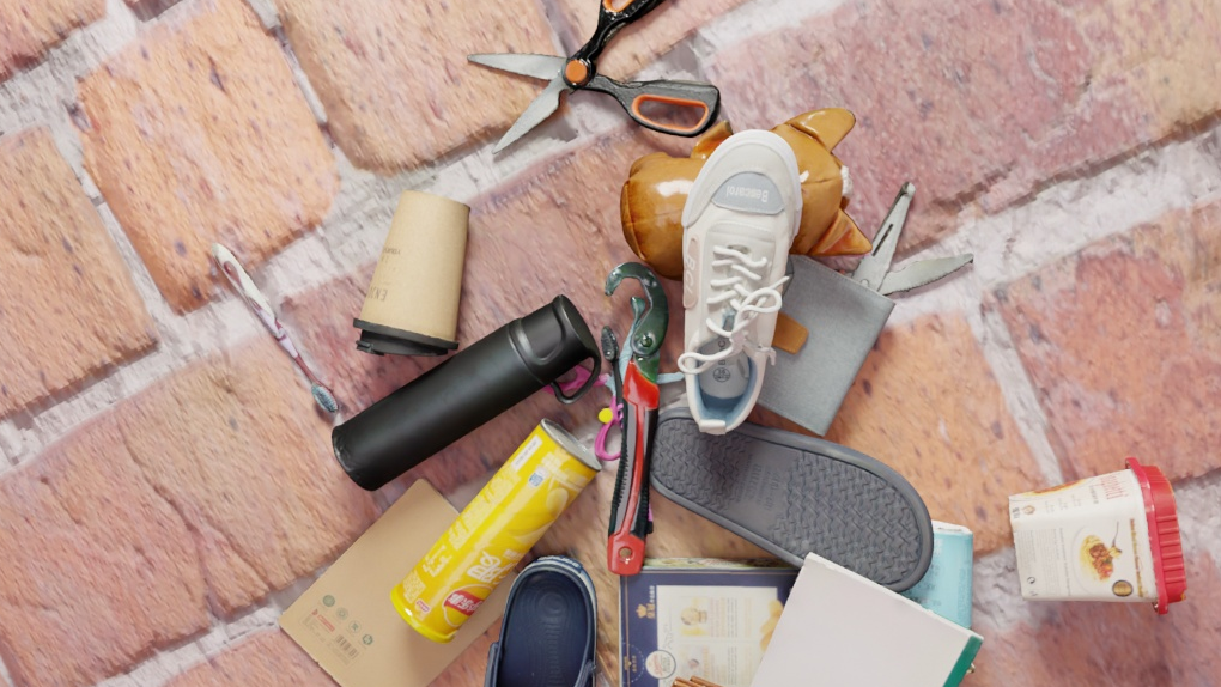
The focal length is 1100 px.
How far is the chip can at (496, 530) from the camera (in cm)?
97.9
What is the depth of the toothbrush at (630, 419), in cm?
97.0
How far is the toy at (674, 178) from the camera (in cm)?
90.0
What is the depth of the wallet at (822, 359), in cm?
93.3
